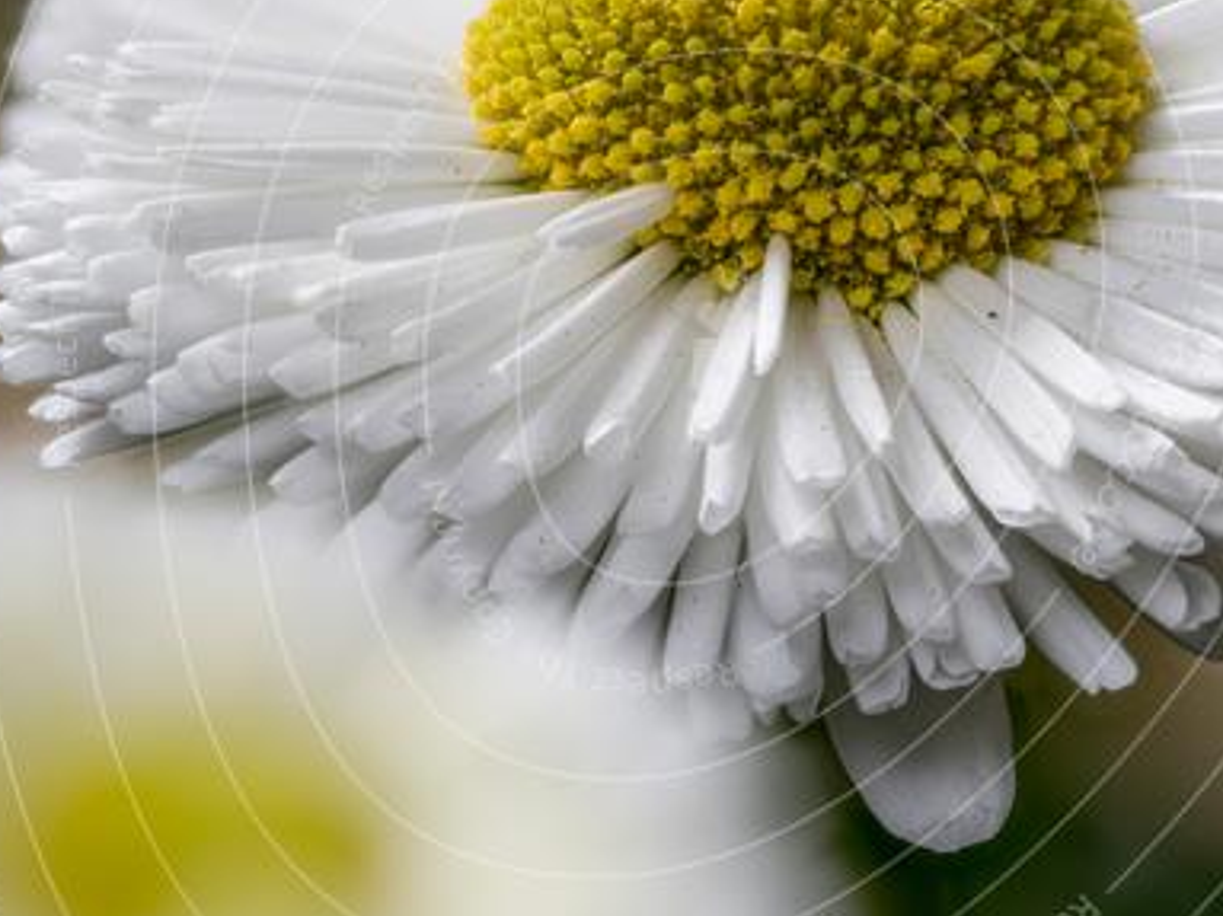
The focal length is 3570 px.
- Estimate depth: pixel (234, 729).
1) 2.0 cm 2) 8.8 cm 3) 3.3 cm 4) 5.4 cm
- 2)
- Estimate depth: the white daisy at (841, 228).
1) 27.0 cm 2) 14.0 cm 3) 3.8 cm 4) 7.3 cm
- 4)
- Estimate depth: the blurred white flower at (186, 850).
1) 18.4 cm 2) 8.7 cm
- 2)
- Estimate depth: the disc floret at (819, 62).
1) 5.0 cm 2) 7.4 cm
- 2)
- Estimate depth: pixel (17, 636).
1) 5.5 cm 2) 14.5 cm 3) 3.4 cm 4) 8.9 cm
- 4)
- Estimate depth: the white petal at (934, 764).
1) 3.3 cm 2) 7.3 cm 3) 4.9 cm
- 2)
